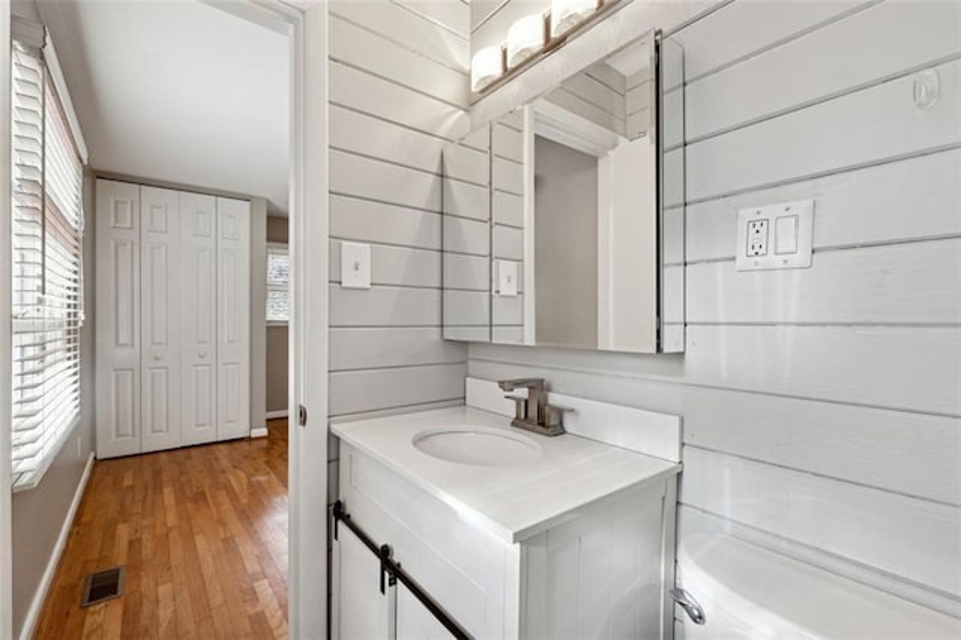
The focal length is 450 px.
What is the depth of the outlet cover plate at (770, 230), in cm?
83.8
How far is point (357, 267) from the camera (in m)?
1.347
